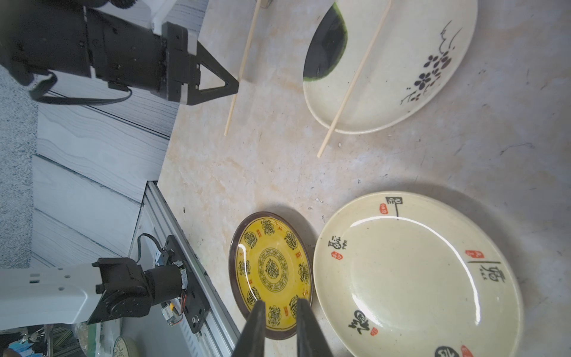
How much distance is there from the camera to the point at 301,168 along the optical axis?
0.26 meters

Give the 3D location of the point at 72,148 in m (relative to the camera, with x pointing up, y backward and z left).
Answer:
(0.082, -0.426, 0.446)

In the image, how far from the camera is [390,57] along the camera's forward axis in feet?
0.65

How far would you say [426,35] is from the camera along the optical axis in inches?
7.08

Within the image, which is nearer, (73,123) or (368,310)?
(368,310)

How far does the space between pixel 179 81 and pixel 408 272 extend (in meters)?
0.28

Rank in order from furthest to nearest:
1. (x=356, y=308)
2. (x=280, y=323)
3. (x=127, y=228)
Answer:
1. (x=127, y=228)
2. (x=280, y=323)
3. (x=356, y=308)

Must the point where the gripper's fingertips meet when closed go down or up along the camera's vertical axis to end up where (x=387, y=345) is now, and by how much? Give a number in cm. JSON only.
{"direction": "down", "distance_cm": 8.2}

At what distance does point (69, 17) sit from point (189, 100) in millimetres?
99

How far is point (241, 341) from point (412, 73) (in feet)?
0.76

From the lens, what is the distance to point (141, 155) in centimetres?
51.9

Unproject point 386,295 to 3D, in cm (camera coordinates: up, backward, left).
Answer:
(-9.3, -18.9, -9.9)

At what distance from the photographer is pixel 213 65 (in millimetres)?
236

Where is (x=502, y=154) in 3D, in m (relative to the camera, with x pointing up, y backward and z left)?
(0.025, -0.149, -0.164)

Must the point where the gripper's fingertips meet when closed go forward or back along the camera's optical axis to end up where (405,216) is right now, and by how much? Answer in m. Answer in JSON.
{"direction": "forward", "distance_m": 0.084}

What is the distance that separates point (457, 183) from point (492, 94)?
6.7 centimetres

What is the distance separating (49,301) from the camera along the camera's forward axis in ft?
0.85

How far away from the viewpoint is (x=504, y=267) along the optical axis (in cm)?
13.7

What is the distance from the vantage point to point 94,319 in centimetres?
30.4

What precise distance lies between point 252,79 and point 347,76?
169 mm

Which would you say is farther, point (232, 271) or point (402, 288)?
point (232, 271)

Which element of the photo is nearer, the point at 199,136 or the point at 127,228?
the point at 199,136

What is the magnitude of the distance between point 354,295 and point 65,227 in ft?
2.20

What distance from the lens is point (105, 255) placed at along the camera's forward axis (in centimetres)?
58.5

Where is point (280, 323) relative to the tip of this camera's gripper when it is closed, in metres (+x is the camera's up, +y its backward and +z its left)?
(-0.110, -0.163, 0.002)

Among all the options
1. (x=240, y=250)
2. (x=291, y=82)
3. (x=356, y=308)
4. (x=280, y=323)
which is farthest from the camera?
(x=240, y=250)

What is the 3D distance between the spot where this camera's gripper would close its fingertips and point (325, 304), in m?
0.14
